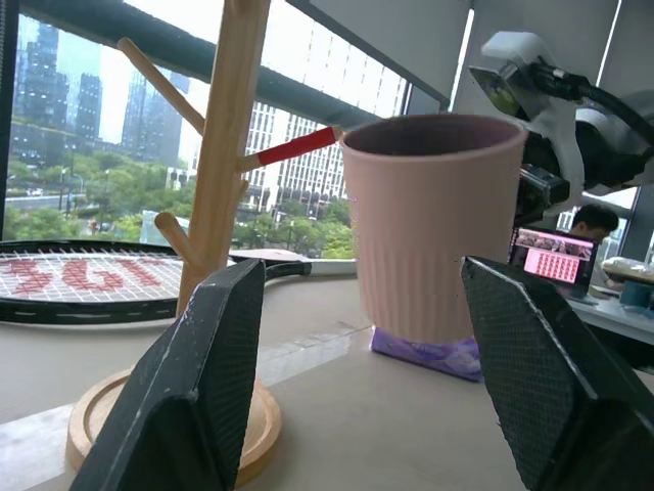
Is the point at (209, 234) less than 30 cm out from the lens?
yes
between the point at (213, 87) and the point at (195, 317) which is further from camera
the point at (213, 87)
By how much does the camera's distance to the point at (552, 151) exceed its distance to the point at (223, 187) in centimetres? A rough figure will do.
6 cm
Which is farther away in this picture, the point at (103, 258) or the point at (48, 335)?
the point at (103, 258)
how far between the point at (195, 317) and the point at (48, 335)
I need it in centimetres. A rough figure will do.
35 cm
